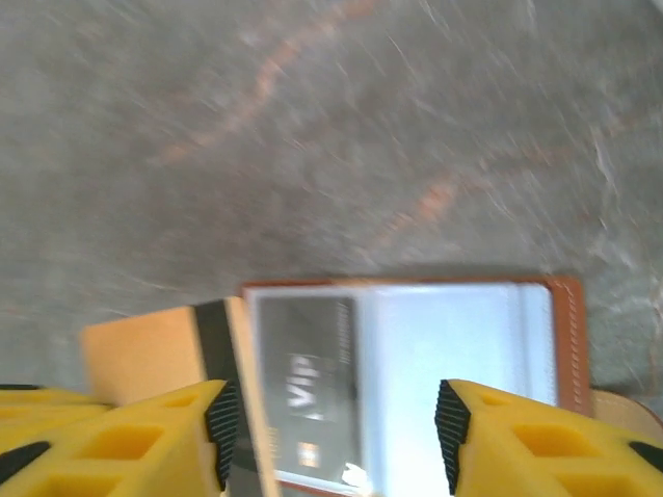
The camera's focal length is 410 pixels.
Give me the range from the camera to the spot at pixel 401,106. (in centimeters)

Roughly 17.8cm

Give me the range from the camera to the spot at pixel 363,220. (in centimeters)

Roughly 18.8cm

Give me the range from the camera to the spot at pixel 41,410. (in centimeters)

Roughly 12.5cm

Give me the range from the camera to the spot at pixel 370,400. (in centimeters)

Roughly 17.7cm

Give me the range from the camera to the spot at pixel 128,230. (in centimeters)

Roughly 27.3cm

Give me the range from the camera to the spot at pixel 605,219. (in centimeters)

Roughly 14.2cm

